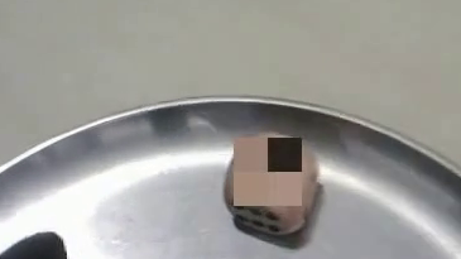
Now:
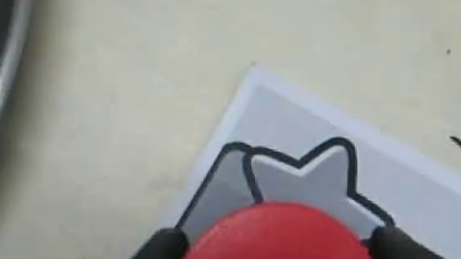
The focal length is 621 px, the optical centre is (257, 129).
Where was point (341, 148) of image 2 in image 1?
out of view
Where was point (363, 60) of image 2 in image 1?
out of view
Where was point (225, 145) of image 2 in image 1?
out of view
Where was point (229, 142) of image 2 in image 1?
out of view
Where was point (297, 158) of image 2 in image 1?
out of view
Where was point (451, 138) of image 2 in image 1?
out of view
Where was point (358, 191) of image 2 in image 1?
out of view
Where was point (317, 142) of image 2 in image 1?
out of view
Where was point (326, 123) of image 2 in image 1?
out of view
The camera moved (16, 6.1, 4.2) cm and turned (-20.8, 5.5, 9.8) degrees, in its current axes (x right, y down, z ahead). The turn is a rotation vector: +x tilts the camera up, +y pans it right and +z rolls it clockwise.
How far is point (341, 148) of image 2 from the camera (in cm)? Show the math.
Match in image 1: out of view, so can't triangulate
Estimated depth ≈ 15.8 cm
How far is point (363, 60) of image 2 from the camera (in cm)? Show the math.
Match in image 1: out of view, so can't triangulate
Estimated depth ≈ 16.3 cm
